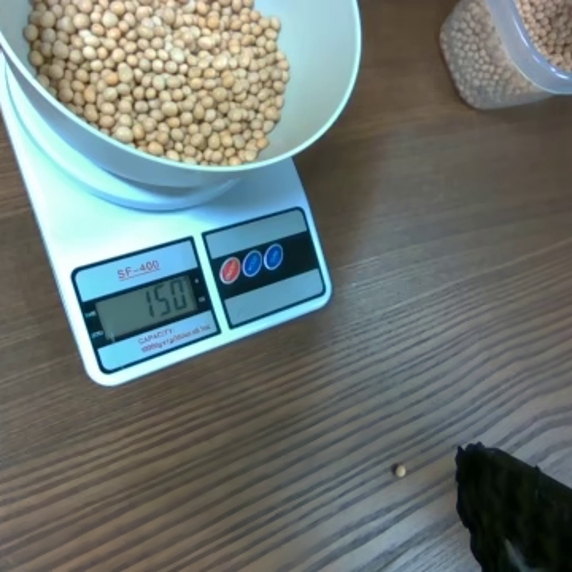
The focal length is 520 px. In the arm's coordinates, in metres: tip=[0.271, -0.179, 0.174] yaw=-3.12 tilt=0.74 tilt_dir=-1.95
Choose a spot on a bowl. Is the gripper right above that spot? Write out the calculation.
Bowl: at (320, 37)
Going straight down, the gripper lands at: (109, 425)
Error right in the picture ≈ 0.084 m
Error up in the picture ≈ 0.194 m
Picture right, in the arm's axes = (cos(yaw), sin(yaw)) = (cos(-3.12), sin(-3.12)) = (-1.000, -0.022)
Picture up, in the arm's axes = (-sin(yaw), cos(yaw)) = (0.022, -1.000)
Move = error right · picture right + error up · picture up = 0.084 · (-1.000, -0.022) + 0.194 · (0.022, -1.000) = (-0.080, -0.196) m
New position = tip + move = (0.271, -0.179) + (-0.080, -0.196) = (0.191, -0.375) m
Distance to move = √((-0.080)² + (-0.196)²) = 0.212 m
Lined up (within 0.02 m)? 0.212 ≥ 0.02, so no
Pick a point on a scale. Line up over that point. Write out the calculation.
Scale: at (189, 269)
Going straight down, the gripper lands at: (109, 425)
Error right in the picture ≈ 0.036 m
Error up in the picture ≈ 0.082 m
Picture right, in the arm's axes = (cos(yaw), sin(yaw)) = (cos(-3.12), sin(-3.12)) = (-1.000, -0.022)
Picture up, in the arm's axes = (-sin(yaw), cos(yaw)) = (0.022, -1.000)
Move = error right · picture right + error up · picture up = 0.036 · (-1.000, -0.022) + 0.082 · (0.022, -1.000) = (-0.034, -0.083) m
New position = tip + move = (0.271, -0.179) + (-0.034, -0.083) = (0.237, -0.262) m
Distance to move = √((-0.034)² + (-0.083)²) = 0.090 m
Lined up already (within 0.02 m)? 0.090 ≥ 0.02, so no
